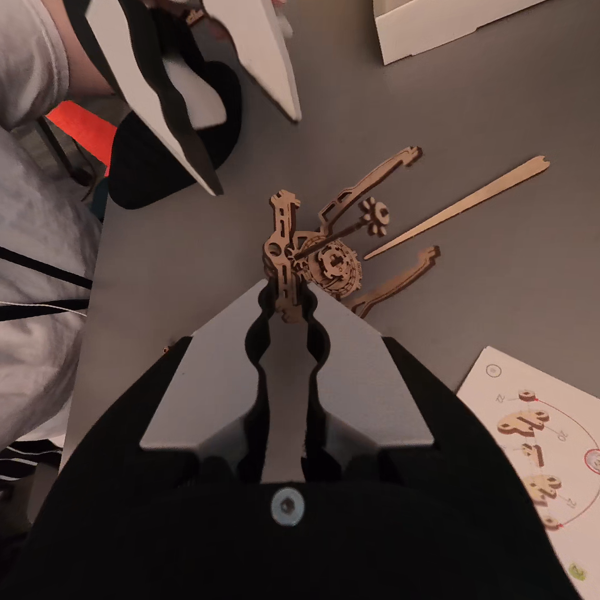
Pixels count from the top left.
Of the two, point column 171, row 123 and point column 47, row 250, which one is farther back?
Point column 47, row 250.
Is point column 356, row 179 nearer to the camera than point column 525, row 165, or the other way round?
Point column 525, row 165.
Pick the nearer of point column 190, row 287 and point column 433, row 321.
Point column 433, row 321.
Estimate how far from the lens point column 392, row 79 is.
8.4 in.
